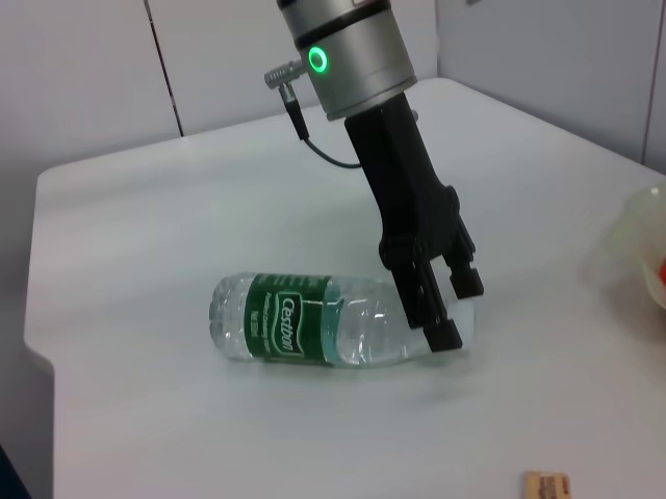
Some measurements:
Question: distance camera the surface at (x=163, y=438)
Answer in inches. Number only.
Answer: 15.8

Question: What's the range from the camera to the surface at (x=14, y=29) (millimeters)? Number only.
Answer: 747

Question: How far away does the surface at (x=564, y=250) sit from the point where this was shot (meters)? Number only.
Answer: 0.530

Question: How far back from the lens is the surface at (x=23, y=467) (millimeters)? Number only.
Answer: 1026

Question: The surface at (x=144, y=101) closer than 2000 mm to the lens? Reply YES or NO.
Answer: YES

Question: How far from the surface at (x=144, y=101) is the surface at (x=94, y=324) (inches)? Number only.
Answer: 16.8

